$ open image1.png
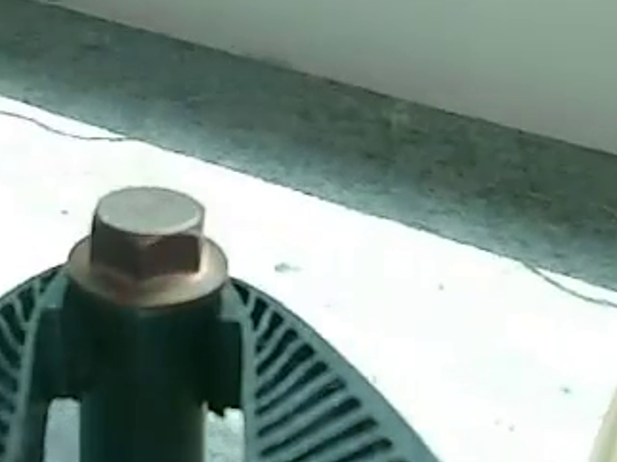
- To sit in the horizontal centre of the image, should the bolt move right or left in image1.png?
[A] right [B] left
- A
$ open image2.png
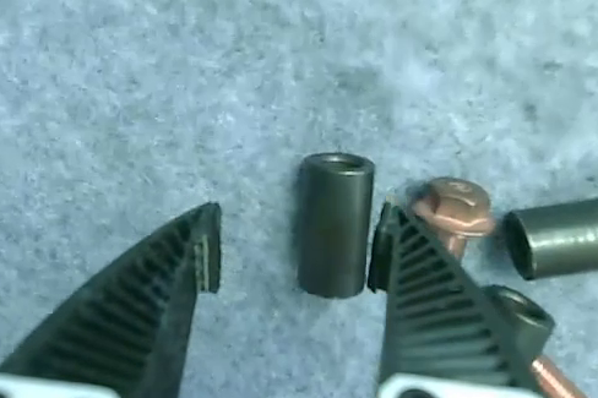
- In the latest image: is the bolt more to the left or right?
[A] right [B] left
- A
